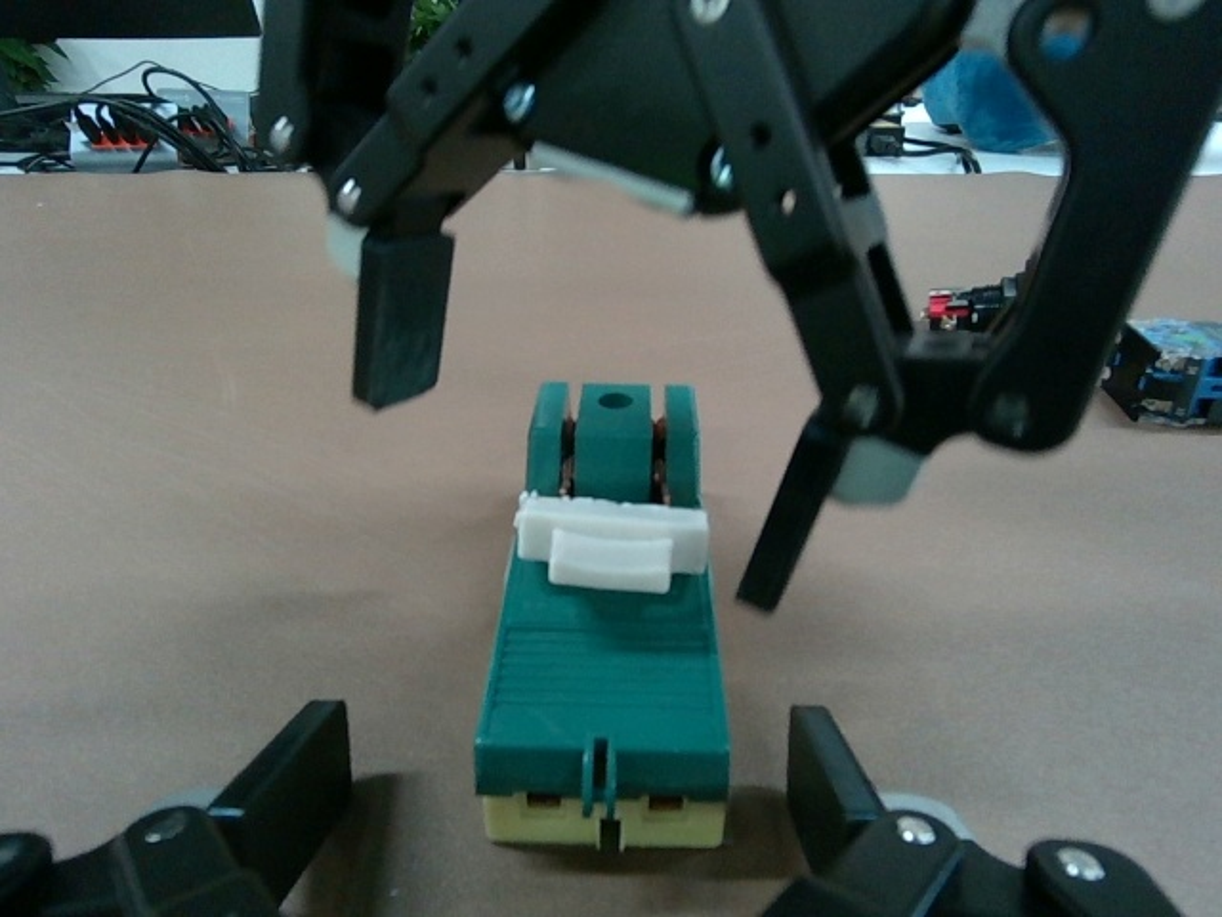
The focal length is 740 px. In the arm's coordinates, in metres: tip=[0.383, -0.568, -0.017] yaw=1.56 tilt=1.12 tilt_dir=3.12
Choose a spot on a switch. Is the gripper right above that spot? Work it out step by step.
Switch: pixel (608, 660)
Going straight down, the gripper lands at: (570, 746)
Gap right in the picture: about 0.008 m
Gap up in the picture: about -0.008 m, ignoring height (the point only appears above the landing spot because of the viewpoint)
Picture right, in the arm's axes = (cos(yaw), sin(yaw)) = (cos(1.56), sin(1.56)) = (0.011, 1.000)
Picture up, in the arm's axes = (-sin(yaw), cos(yaw)) = (-1.000, 0.011)
Move = gap right * picture right + gap up * picture up = 0.008 * (0.011, 1.000) + (-0.008) * (-1.000, 0.011) = (0.008, 0.008) m
Target = tip + move = (0.383, -0.568) + (0.008, 0.008) = (0.391, -0.560) m
Distance to move = sqrt(0.008^2 + 0.008^2) = 0.011 m
Lined up (within 0.02 m)? 0.011 < 0.02, so yes
